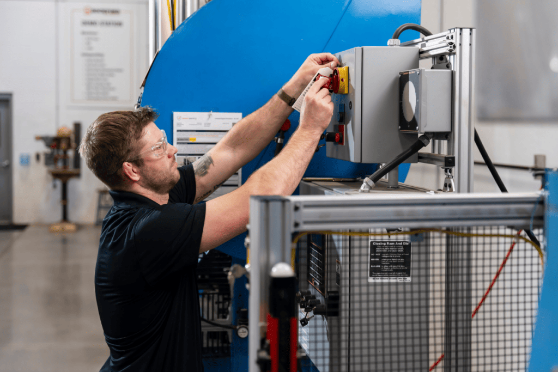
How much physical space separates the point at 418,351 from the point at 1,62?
311 inches

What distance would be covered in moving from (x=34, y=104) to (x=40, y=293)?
382 centimetres

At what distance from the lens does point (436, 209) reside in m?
0.82

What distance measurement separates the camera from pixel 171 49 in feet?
5.65

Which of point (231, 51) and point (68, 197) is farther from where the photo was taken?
point (68, 197)

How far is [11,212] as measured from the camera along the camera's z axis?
24.7ft

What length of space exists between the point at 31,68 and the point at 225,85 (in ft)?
22.2

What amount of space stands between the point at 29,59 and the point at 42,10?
0.76m

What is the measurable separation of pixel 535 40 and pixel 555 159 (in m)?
0.56

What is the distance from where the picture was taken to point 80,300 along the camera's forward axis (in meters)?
4.53

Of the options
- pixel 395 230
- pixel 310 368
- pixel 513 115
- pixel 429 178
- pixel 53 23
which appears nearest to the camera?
pixel 395 230

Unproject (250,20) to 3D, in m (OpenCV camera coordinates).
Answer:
(-0.10, -0.59, 1.72)

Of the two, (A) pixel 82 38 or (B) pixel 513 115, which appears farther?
(A) pixel 82 38

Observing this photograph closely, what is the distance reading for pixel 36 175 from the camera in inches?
296

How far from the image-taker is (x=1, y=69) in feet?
24.0

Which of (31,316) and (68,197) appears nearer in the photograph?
(31,316)

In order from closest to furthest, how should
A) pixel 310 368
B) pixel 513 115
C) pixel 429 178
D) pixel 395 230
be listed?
1. pixel 395 230
2. pixel 310 368
3. pixel 513 115
4. pixel 429 178

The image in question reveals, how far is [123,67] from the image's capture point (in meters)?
7.45

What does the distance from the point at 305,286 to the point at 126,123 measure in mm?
776

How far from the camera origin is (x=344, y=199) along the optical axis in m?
0.79

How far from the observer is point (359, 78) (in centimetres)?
139

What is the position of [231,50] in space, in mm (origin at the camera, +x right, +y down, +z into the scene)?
(-169, -488, 1727)

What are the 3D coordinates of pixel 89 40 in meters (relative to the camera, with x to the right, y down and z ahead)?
(-2.91, -2.23, 7.36)
